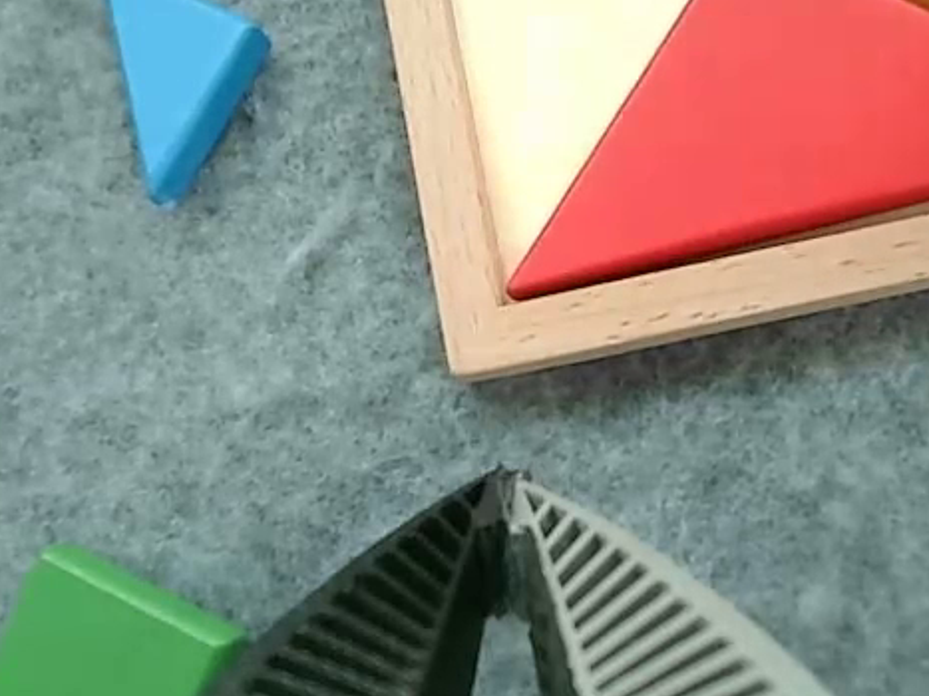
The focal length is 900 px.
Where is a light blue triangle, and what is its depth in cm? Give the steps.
Location: (176, 70)
Edges: (126, 81), (266, 53)
Size in the image = sqrt((266 - 126)**2 + (81 - 53)**2) = 143 px
Real size ~ 2.3 cm
Distance = focal length * real size / size in the image = 900 * 2.3 / 143 = 14.5 cm
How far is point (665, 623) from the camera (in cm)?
9.3
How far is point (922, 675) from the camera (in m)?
0.126
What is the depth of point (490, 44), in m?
0.148
